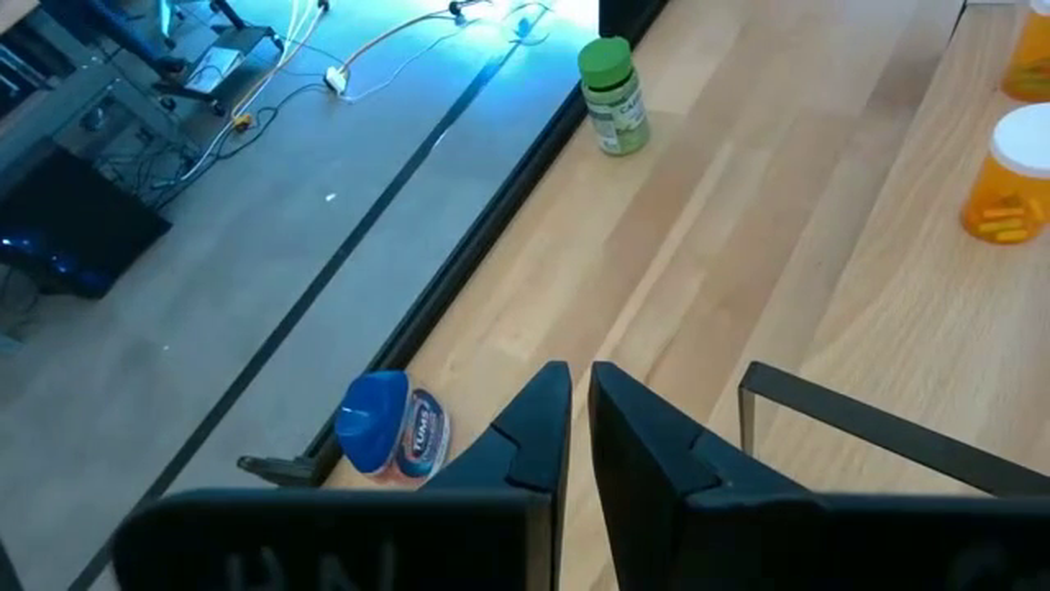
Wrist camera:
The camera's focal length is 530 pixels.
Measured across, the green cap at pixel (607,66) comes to 4.1 cm.
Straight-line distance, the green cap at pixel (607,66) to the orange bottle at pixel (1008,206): 28.1 cm.
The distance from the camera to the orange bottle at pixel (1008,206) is 29.0 cm.
